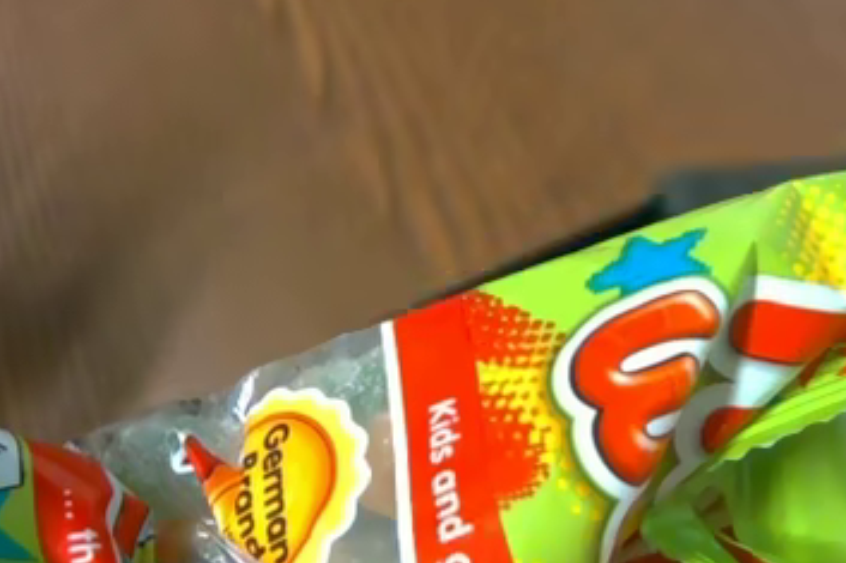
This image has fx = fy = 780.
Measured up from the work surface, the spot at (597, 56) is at 0.0cm.
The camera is 27.2cm above the work surface.
